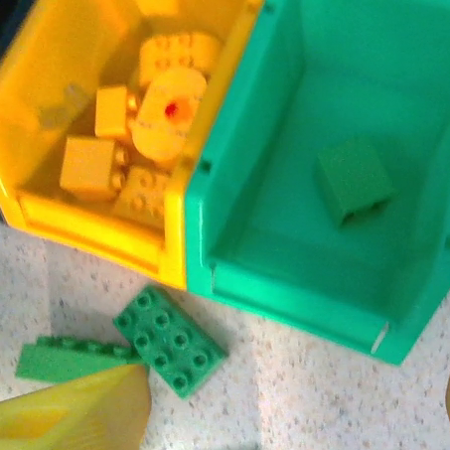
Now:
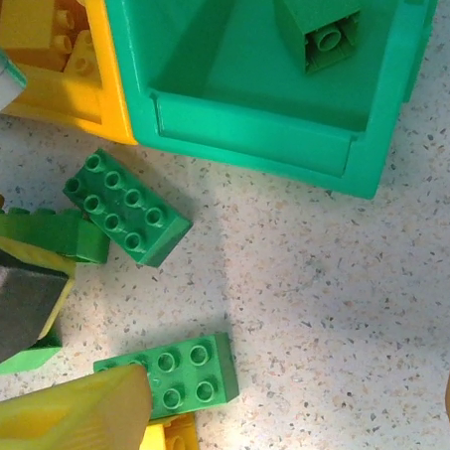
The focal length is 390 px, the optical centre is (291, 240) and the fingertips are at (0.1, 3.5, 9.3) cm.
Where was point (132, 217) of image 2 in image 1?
[179, 356]
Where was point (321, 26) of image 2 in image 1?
[359, 205]
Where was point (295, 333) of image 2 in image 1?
out of view
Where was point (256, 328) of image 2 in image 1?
out of view
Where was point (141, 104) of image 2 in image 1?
[200, 270]
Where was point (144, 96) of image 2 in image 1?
[204, 267]
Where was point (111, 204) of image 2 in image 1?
[159, 341]
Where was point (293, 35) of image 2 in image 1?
[333, 205]
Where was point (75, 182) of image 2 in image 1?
[126, 317]
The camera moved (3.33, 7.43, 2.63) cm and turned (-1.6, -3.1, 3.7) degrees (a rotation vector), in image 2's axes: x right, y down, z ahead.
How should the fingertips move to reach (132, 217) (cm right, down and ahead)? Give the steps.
In image 1: (179, 356)
Lens distortion: small
Corrected for the turn = (179, 356) rotated by (1.6, 3.1, -3.7) degrees = (209, 349)
Shift in y = 349 - 217 = 132 px
Pixels from centre = 349 - 240 = 109 px
Depth = (focal length * move down - pixels from centre * move ahead) / shift = (390 * 7.43 - 109 * 2.63) / 132 = (2897.7 - 286.67) / 132 = 2611.03 / 132 = 19.8 cm
Right of the camera = (x - centre x) * depth / focal length = (132 - 291) * 19.8 / 390 = -8.1 cm
Down from the camera = (y - centre y) * depth / focal length = (217 - 240) * 19.8 / 390 = -1.2 cm
Offset = (right, down, depth) - fingertips = (-8.1, -1.2, 19.8) - (0.1, 3.5, 9.3) = (-8.2, -4.7, 10.5) cm
Between the fingers? no
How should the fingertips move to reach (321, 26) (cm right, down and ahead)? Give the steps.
In image 1: (359, 205)
Lens distortion: small
Corrected for the turn = (359, 205) rotated by (1.6, 3.1, -3.7) degrees = (378, 188)
Shift in y = 188 - 26 = 162 px
Pixels from centre = 188 - 240 = -52 px
Depth = (focal length * move down - pixels from centre * move ahead) / shift = (390 * 7.43 - (-52) * 2.63) / 162 = (2897.7 - (-136.76)) / 162 = 3034.46 / 162 = 18.7 cm
Right of the camera = (x - centre x) * depth / focal length = (321 - 291) * 18.7 / 390 = 1.4 cm
Down from the camera = (y - centre y) * depth / focal length = (26 - 240) * 18.7 / 390 = -10.3 cm
Offset = (right, down, depth) - fingertips = (1.4, -10.3, 18.7) - (0.1, 3.5, 9.3) = (1.3, -13.8, 9.4) cm
Between the fingers? no
